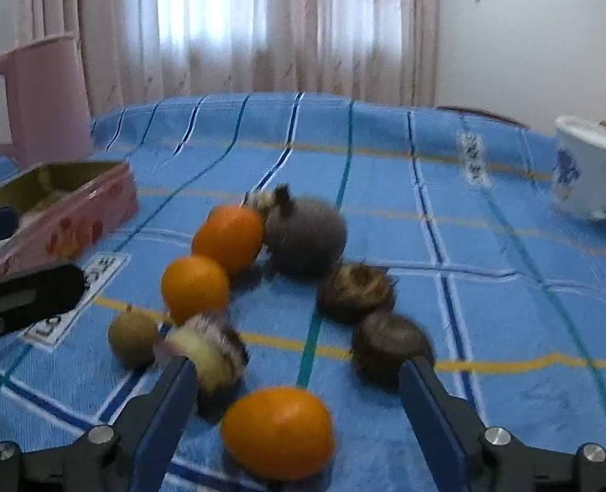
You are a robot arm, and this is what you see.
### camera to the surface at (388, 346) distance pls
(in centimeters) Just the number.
14.3

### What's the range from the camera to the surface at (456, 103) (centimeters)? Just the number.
227.7

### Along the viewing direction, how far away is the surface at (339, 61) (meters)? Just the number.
1.649

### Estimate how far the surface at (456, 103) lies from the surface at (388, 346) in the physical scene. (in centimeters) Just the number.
260.8

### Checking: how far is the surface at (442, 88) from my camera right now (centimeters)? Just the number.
230.0

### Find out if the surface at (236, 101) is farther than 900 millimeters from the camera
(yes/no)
No

